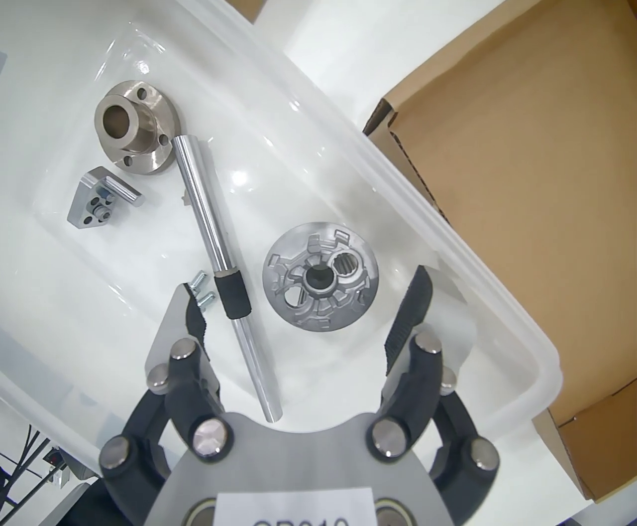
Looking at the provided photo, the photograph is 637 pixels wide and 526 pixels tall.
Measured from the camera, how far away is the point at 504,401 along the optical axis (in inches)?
8.00

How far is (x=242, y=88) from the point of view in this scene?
0.486 feet

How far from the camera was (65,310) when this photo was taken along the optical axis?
20.1 cm

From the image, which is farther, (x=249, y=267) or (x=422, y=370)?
(x=249, y=267)

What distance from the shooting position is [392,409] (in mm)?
63

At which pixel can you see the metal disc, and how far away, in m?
(321, 279), 0.111 m

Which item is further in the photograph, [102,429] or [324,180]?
[102,429]

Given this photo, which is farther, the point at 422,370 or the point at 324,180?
the point at 324,180

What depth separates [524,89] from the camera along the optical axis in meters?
0.14

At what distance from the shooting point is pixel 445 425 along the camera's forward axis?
0.245 ft

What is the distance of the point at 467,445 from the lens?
6.4cm

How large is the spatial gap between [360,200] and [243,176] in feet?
0.27

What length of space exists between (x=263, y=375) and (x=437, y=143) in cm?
21.8

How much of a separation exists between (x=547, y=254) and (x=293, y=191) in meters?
0.19

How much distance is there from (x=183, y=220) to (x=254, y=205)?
0.06 metres

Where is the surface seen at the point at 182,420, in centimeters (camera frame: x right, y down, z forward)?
(-3.5, 4.4, 6.3)

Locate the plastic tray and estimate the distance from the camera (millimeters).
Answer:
[408,195], 92 millimeters

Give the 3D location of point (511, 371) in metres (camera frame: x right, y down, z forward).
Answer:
(0.168, 0.096, 0.192)

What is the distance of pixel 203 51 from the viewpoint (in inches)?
5.63
